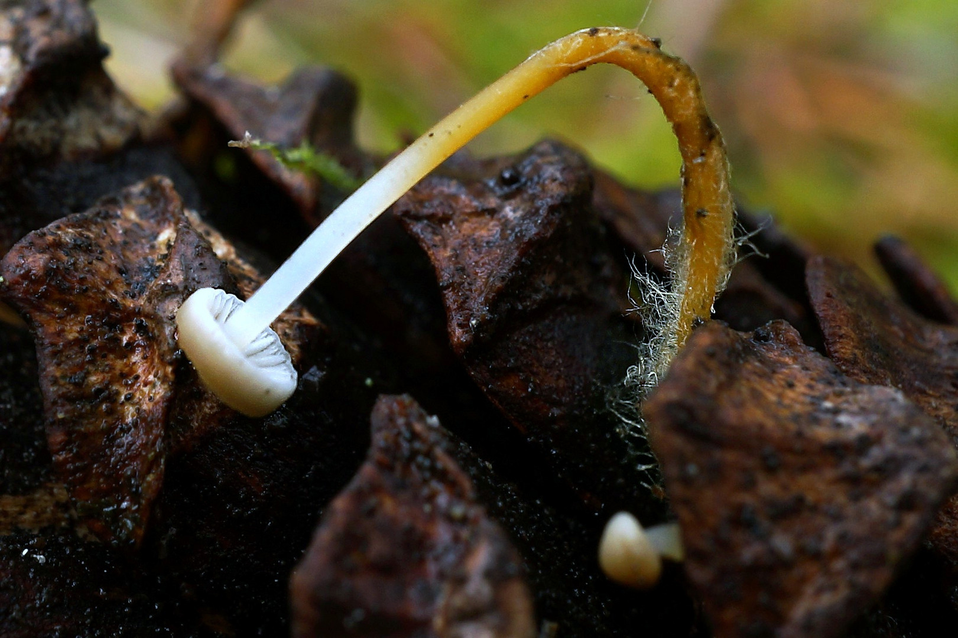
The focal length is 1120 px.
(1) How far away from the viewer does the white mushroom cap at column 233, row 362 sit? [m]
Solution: 0.050
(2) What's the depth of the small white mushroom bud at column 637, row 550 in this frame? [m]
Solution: 0.050
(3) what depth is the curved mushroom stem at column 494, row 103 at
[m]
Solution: 0.056
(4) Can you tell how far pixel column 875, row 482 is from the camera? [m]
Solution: 0.045
